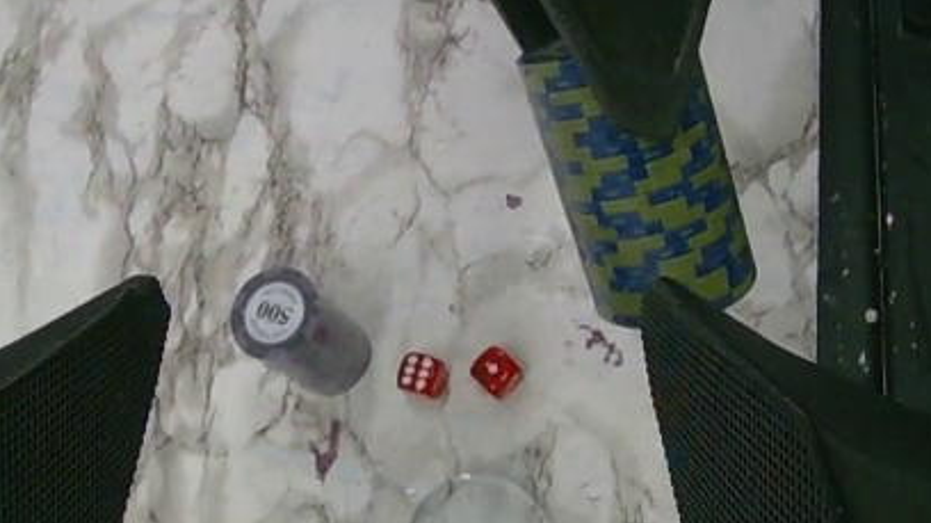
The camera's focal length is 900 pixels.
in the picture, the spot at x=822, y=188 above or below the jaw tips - above
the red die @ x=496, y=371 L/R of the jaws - right
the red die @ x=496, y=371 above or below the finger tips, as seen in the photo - below
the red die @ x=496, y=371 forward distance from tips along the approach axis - 4 inches
